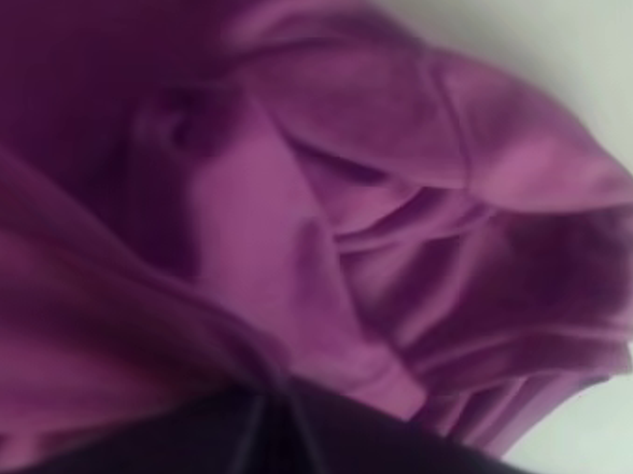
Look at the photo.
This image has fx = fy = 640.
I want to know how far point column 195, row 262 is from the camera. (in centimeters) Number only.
16.2
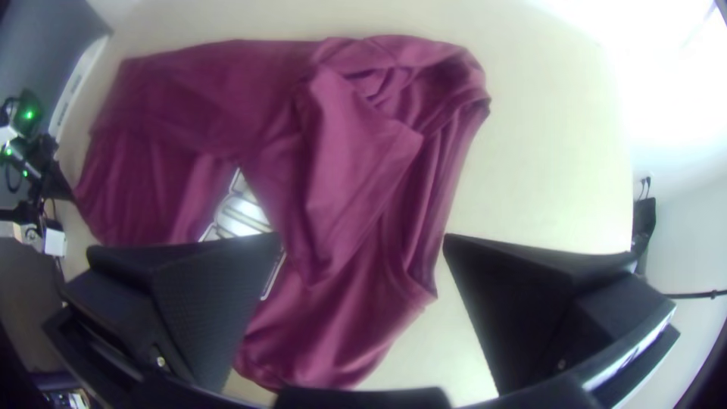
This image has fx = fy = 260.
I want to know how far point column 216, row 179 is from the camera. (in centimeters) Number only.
24.2
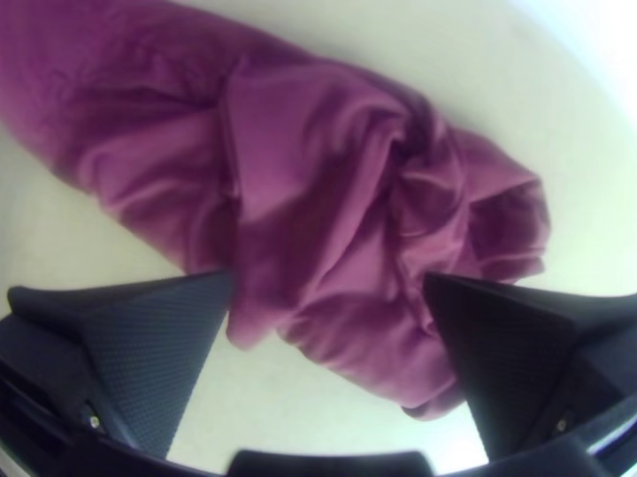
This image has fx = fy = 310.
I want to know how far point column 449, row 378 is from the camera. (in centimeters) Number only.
15.4
